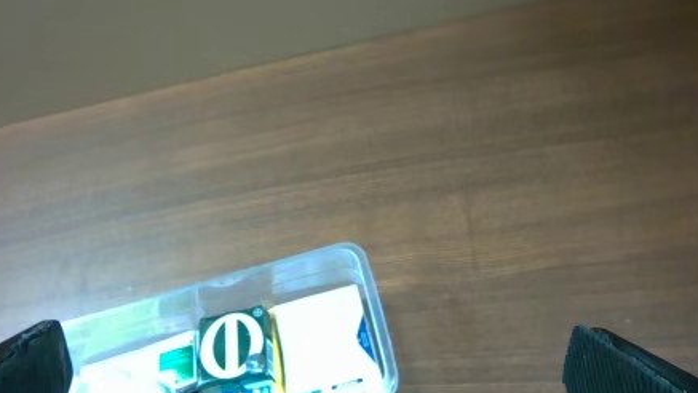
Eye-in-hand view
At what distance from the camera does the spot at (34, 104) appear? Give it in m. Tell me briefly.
About 0.775 m from the camera.
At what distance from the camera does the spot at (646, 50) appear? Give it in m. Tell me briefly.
About 0.627 m from the camera.
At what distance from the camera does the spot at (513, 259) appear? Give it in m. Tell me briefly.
About 0.513 m from the camera.
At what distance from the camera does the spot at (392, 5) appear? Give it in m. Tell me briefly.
About 0.693 m from the camera.
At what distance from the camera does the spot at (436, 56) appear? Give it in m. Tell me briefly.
About 0.693 m from the camera.
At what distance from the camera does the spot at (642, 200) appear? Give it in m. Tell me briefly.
About 0.520 m from the camera.
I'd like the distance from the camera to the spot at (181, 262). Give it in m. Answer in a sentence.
I'd say 0.589 m.
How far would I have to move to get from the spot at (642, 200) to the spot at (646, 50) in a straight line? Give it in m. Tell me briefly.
Around 0.222 m.
